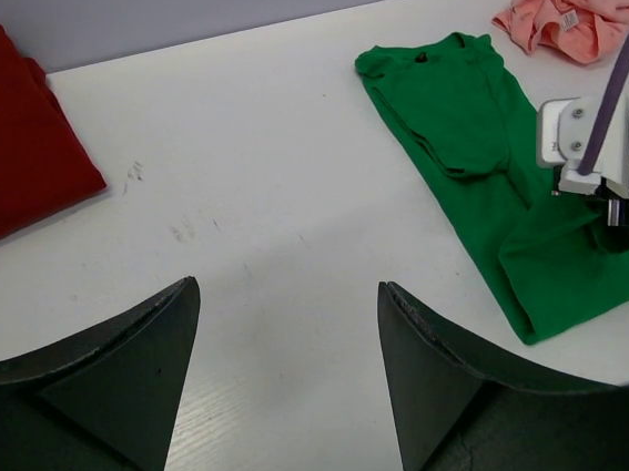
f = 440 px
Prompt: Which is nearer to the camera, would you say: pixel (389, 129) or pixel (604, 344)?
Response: pixel (604, 344)

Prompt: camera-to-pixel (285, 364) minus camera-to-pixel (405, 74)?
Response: -17.9 centimetres

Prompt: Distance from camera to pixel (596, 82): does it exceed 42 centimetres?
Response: yep

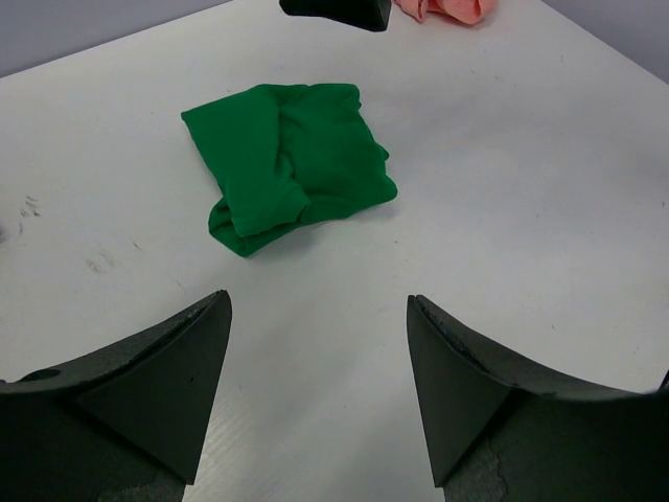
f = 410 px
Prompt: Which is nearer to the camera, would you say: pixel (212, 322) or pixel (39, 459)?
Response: pixel (39, 459)

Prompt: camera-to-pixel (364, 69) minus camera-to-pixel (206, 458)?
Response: 24.6 centimetres

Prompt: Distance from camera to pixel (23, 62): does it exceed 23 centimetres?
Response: yep

